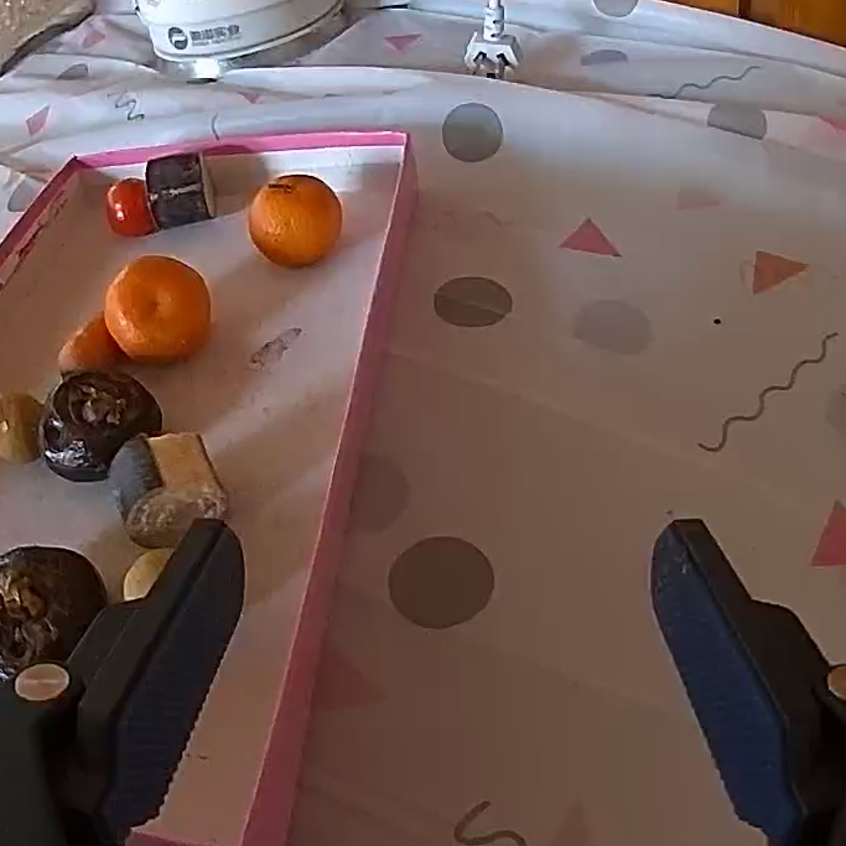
### What gripper opening do I need for the orange located at [292, 212] in centimeters? A rough figure will do. Return JSON.
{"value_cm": 4}

### Compare the pink-rimmed tray located at [279, 390] with the dark wrinkled fruit located at [39, 597]: which one is closer to the camera? Return JSON.
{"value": "dark wrinkled fruit"}

